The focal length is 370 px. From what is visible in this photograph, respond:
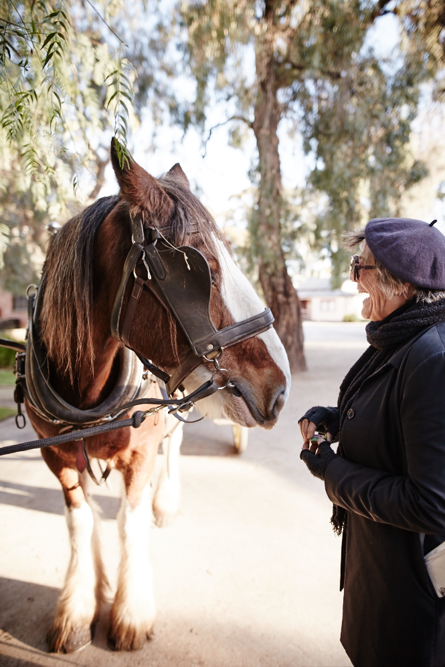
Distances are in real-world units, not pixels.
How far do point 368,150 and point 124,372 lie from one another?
278 inches

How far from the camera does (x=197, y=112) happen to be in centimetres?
619

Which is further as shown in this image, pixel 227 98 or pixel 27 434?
pixel 227 98

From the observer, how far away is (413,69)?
5867mm

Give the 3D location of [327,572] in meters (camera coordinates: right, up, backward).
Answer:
(0.66, -1.50, -2.31)

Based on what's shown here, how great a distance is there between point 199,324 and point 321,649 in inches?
69.5

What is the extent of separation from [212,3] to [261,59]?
2.44 m

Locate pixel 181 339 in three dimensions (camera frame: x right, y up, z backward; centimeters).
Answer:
(-14, -2, -124)

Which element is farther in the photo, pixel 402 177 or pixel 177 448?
pixel 402 177

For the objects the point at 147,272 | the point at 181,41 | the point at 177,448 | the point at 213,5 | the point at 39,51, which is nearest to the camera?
the point at 147,272

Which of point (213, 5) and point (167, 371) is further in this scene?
point (213, 5)

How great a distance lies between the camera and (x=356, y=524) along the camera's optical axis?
120 centimetres

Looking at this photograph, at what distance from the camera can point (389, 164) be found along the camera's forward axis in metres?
6.82

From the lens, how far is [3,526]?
9.32ft

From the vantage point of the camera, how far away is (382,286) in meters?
1.12

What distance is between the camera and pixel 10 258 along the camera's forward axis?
955cm

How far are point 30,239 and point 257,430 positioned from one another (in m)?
8.03

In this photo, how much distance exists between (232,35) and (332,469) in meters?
5.62

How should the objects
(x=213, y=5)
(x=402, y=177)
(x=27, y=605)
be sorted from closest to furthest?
(x=27, y=605) < (x=213, y=5) < (x=402, y=177)

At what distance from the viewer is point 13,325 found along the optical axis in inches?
725

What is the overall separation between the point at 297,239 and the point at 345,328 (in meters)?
17.6

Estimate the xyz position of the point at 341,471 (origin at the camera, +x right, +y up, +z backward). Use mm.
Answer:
(351, -407, -1084)

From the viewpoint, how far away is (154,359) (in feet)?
4.29
